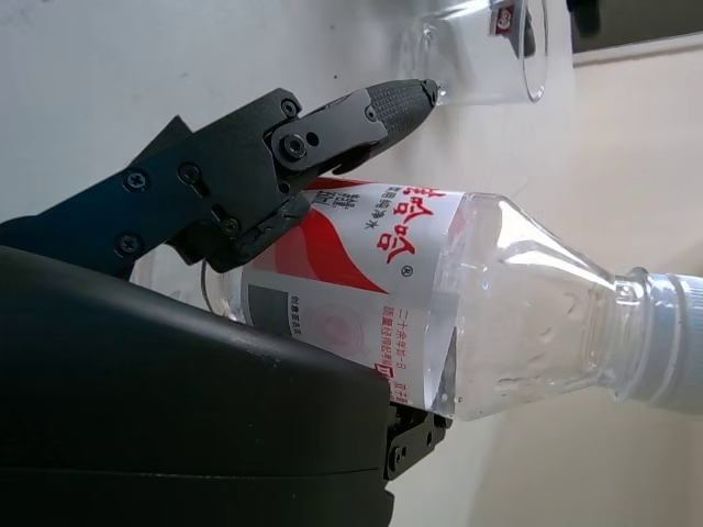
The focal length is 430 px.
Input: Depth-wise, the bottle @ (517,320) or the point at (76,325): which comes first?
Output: The closer one is the point at (76,325).
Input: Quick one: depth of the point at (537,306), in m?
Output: I'd say 0.091 metres.
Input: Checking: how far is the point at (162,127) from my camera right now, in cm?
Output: It's 16.8 centimetres away.
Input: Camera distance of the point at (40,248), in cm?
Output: Roughly 6.4 centimetres.
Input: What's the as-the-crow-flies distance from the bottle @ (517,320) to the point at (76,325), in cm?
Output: About 7.8 centimetres, straight-line.
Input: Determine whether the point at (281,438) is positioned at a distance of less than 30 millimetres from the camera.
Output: No.
